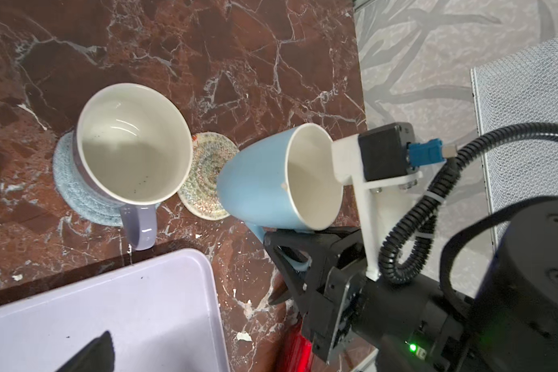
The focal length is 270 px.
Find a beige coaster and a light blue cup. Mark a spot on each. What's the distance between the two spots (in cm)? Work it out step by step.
Beige coaster: at (208, 166), depth ≈ 34.8 cm
Light blue cup: at (257, 182), depth ≈ 22.6 cm
Difference in the image plane ≈ 6.2 cm
Depth difference = 34.8 − 22.6 = 12.2 cm
Distance = √(difference in the image plane² + depth difference²) = √(6.2² + 12.2²) = 13.7 cm
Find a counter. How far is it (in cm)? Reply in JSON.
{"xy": [236, 39], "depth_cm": 39.7}
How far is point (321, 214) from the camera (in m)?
0.248
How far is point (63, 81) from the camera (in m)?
0.262
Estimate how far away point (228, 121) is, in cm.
37.9
